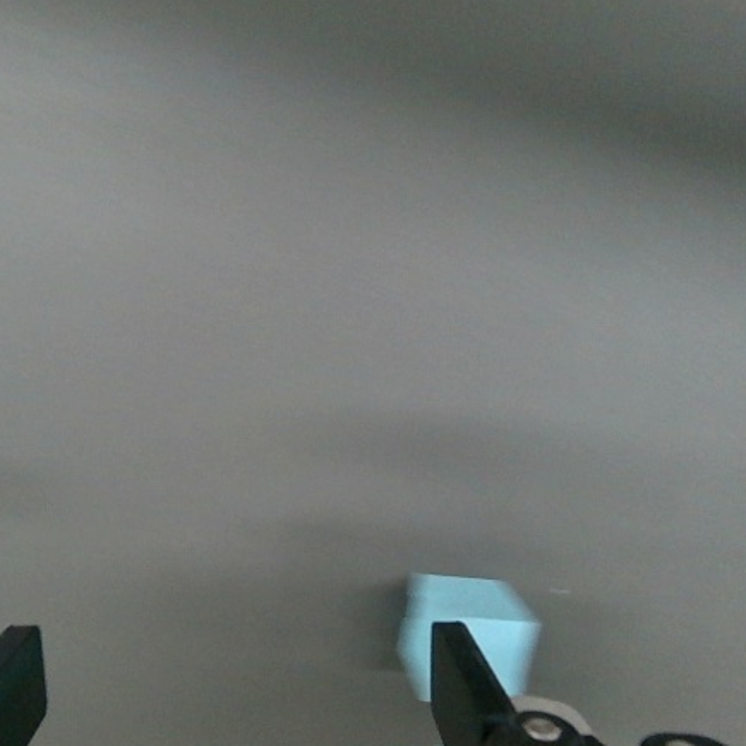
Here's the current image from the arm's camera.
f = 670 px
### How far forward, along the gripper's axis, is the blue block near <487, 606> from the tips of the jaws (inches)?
11.4

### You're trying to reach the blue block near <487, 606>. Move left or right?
right

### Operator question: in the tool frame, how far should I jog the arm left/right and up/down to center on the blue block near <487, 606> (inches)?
right by 6.0, then down by 3.8

